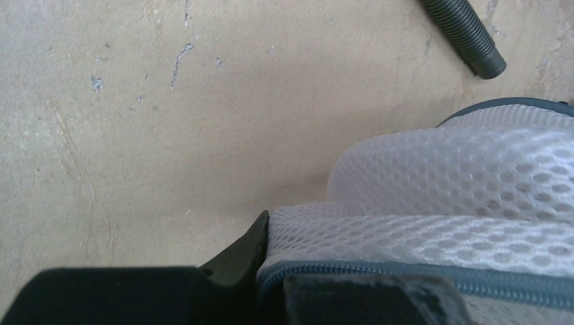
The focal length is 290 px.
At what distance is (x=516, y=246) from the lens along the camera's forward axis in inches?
2.75

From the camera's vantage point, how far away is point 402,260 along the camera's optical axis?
73mm

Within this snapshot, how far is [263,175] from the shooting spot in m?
0.212

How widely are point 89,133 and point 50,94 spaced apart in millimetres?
26

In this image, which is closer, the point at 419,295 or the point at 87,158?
the point at 419,295

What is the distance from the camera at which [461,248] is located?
7.3cm

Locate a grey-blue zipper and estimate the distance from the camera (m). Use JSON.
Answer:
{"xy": [484, 282], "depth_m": 0.068}

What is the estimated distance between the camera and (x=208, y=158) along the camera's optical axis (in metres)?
0.194

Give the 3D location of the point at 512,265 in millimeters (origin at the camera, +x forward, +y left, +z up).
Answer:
(68, -52, -24)

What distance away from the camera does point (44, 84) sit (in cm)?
15.2

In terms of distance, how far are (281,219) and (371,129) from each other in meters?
0.153

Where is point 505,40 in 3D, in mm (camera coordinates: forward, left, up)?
(301, -225, 131)

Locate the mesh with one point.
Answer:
[440, 182]

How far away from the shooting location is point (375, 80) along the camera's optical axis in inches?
9.46

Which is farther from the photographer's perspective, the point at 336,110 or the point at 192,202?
the point at 336,110

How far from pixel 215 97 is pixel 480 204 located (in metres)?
0.159

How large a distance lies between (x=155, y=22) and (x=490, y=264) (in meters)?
0.195

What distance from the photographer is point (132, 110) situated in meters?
0.171

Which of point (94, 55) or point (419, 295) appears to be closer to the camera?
point (419, 295)
